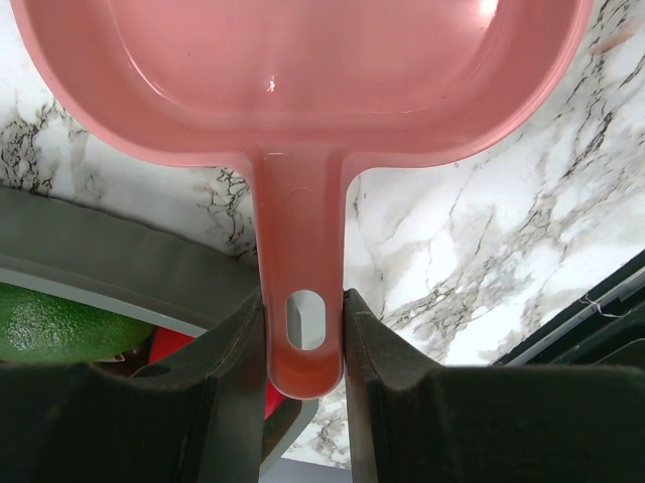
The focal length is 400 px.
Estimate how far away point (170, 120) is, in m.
0.123
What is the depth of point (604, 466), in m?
0.029
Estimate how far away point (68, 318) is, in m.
0.162
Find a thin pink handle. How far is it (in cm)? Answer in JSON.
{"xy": [298, 191], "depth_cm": 11.1}
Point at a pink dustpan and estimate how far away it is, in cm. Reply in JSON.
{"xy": [303, 88], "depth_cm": 12.6}
